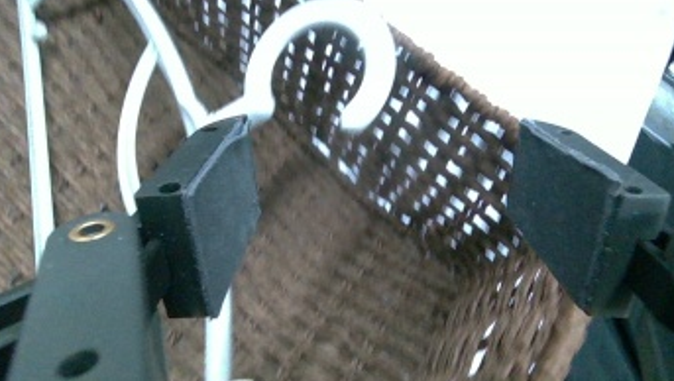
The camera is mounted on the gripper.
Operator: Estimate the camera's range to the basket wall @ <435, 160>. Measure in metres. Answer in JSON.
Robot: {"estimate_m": 0.206}
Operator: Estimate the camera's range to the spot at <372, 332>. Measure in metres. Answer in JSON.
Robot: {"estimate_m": 0.233}
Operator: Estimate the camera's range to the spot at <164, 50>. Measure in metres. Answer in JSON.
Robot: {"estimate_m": 0.276}
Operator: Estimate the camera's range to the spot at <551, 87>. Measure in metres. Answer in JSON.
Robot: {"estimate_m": 0.365}
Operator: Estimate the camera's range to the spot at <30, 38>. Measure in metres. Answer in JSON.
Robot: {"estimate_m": 0.261}
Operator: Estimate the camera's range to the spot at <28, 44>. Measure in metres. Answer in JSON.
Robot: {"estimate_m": 0.260}
